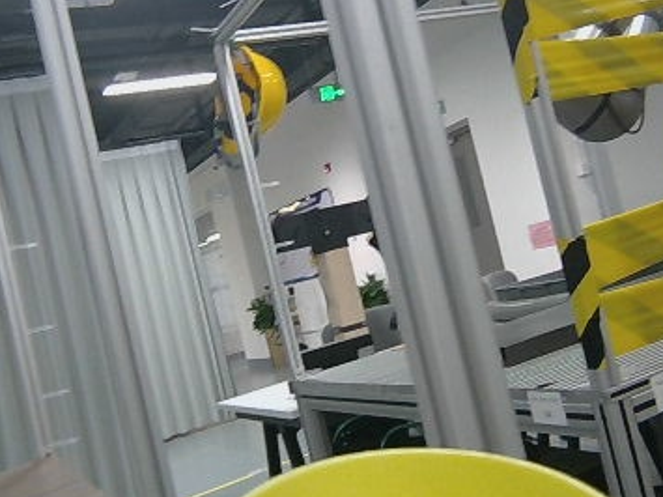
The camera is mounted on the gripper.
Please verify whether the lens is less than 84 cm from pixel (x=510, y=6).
No.
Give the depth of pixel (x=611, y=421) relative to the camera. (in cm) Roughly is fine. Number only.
111
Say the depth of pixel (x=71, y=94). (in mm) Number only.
992
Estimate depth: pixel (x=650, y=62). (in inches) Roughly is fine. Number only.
49
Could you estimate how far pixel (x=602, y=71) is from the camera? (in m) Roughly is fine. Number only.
1.19
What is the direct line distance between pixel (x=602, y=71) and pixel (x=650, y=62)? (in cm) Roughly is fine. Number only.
10
